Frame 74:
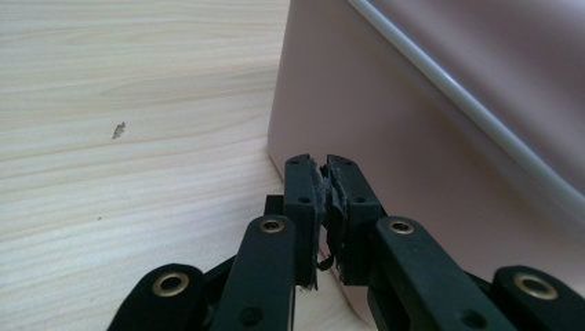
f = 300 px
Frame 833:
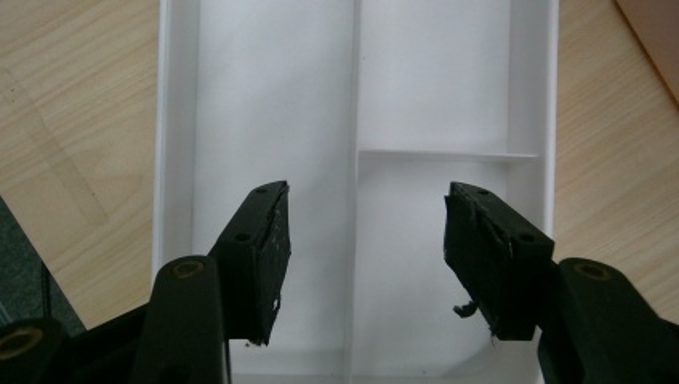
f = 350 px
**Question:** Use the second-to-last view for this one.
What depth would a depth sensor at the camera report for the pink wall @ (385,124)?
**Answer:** 0.091 m or so.

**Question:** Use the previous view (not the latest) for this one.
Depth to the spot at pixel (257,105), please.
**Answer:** Roughly 0.245 m.

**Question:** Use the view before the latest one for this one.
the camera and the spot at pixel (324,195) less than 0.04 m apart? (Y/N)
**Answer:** N

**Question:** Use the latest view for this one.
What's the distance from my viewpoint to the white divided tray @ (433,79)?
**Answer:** It's about 0.167 m away.

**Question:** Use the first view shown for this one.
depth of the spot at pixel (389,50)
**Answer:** Roughly 0.083 m.

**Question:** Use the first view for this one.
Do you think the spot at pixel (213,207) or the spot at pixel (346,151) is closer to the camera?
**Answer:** The spot at pixel (346,151) is nearer the lens.

